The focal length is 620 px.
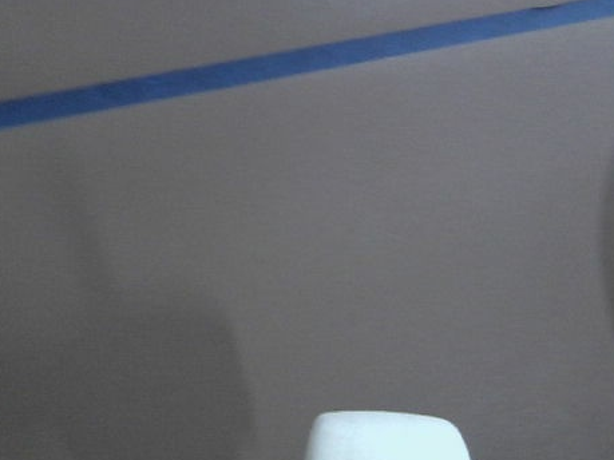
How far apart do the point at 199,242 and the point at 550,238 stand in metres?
0.14

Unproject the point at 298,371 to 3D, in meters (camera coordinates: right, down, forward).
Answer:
(-0.003, 0.050, 0.222)

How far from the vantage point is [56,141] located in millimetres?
217

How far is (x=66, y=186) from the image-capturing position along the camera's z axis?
0.707 ft

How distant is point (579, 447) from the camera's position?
0.24 metres

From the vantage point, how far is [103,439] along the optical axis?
20.9 cm

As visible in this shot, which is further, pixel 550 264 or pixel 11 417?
pixel 550 264

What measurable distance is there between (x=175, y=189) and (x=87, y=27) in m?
0.07

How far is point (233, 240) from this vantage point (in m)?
0.22

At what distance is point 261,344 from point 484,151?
11.4cm

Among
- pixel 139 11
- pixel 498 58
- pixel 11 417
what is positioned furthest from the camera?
pixel 498 58

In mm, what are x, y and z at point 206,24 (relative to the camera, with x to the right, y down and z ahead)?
(-37, -76, 230)

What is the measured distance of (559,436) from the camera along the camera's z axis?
23.6 centimetres

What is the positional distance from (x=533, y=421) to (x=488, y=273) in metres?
0.06

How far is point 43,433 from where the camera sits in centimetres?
20.6

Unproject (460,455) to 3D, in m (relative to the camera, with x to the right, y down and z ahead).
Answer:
(0.032, 0.048, 0.132)

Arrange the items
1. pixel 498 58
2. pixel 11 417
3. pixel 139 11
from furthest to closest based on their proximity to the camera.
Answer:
pixel 498 58
pixel 139 11
pixel 11 417

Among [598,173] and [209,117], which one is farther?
[598,173]

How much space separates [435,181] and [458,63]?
1.96 inches

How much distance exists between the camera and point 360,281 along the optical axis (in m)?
0.23

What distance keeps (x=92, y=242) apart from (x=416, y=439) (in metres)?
0.13

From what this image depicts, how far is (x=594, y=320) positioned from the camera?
0.24 meters
